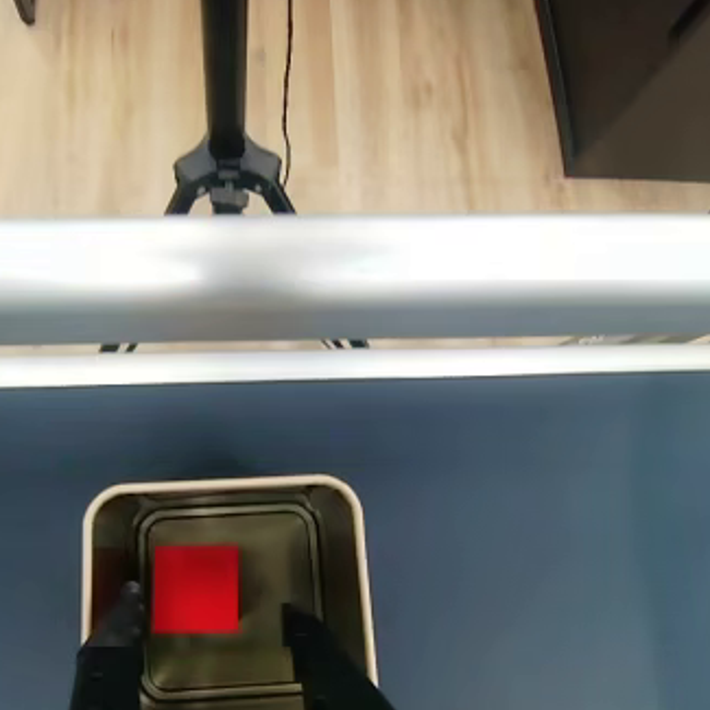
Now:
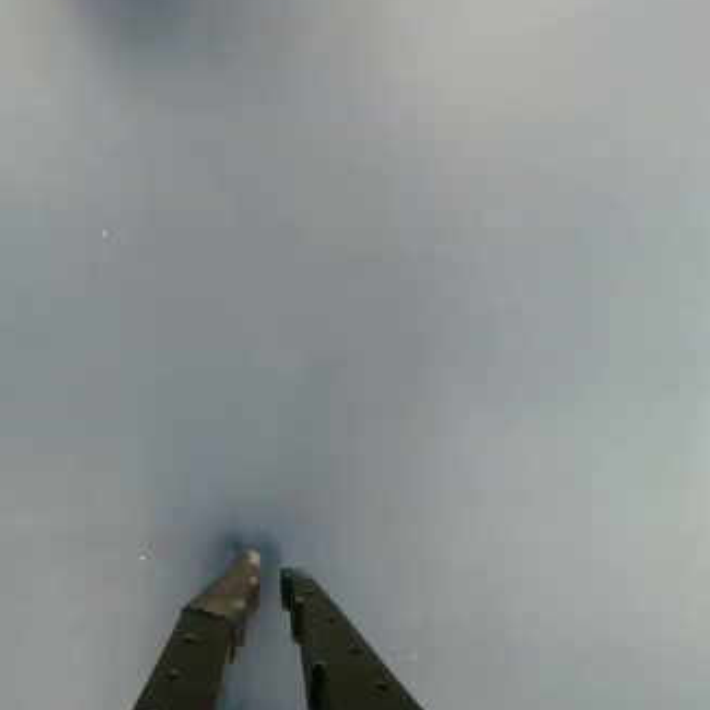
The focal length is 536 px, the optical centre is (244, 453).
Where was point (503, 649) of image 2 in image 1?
out of view
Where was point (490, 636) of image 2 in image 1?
out of view
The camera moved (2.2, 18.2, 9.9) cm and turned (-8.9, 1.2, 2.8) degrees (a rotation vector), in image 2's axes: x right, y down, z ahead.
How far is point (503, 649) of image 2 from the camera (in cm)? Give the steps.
Same point in image 1: out of view, so can't triangulate
Depth ≈ 15.9 cm
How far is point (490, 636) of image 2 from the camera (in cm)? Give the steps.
Same point in image 1: out of view, so can't triangulate
Depth ≈ 15.9 cm
